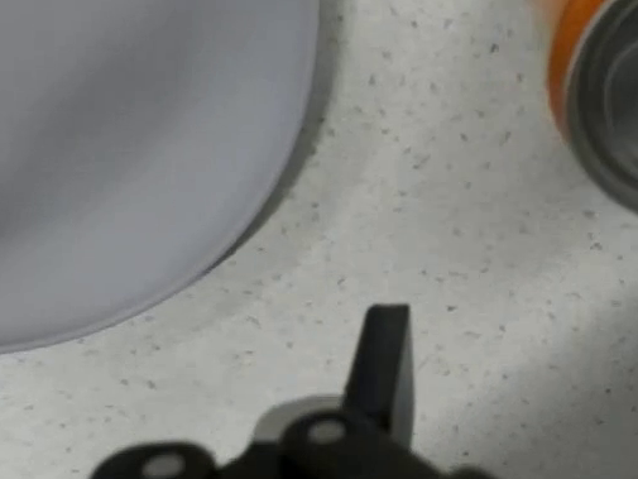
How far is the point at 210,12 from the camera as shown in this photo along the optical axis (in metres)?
0.248

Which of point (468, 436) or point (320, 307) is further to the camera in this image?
point (468, 436)

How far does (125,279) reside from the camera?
0.303m

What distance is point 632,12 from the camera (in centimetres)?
13.5

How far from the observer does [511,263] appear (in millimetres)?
297

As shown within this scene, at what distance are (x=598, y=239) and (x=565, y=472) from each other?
0.117 metres

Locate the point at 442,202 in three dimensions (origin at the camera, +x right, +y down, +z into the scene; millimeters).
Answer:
(39, -11, 285)

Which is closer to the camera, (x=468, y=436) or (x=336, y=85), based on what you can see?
(x=336, y=85)

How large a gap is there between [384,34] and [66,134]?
0.096 metres

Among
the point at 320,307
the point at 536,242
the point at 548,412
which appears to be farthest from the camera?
the point at 548,412

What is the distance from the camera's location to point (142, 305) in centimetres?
30.0

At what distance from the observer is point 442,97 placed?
0.863ft

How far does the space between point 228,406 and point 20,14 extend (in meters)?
0.158

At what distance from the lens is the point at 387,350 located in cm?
14.0

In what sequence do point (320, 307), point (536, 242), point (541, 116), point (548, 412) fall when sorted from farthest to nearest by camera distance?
point (548, 412), point (320, 307), point (536, 242), point (541, 116)

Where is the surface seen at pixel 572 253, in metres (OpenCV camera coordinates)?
(0.082, 0.005, 0.292)

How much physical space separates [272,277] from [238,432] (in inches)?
3.10

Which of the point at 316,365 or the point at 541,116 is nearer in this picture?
the point at 541,116

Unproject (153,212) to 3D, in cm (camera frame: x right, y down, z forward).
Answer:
(-4.8, -0.8, 29.1)

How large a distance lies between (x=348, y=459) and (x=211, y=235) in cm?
18.4

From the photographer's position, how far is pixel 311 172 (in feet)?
0.933

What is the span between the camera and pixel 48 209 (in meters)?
0.298
